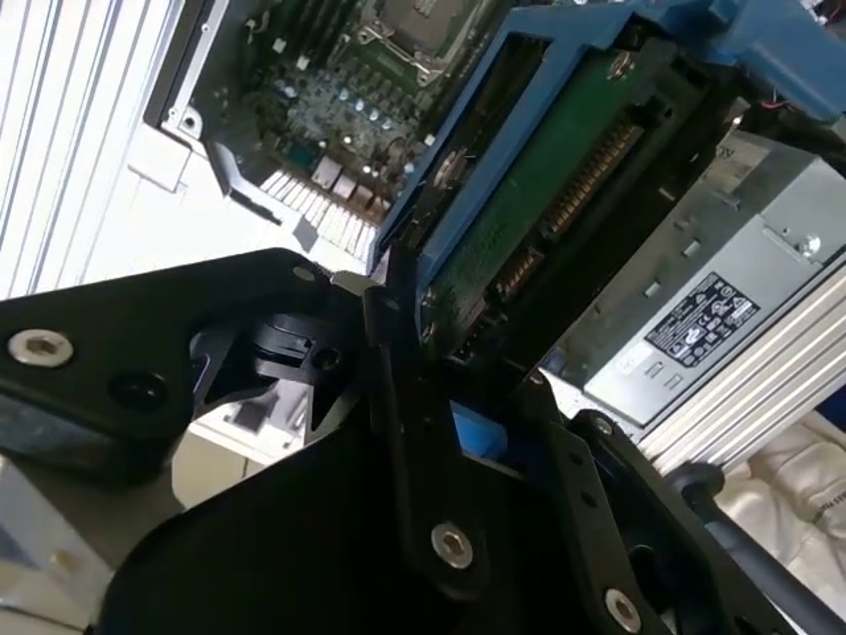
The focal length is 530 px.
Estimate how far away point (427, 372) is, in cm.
10.0
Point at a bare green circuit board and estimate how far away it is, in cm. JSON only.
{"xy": [553, 162], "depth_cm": 11.0}
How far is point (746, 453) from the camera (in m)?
0.657
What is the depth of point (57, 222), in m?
0.521
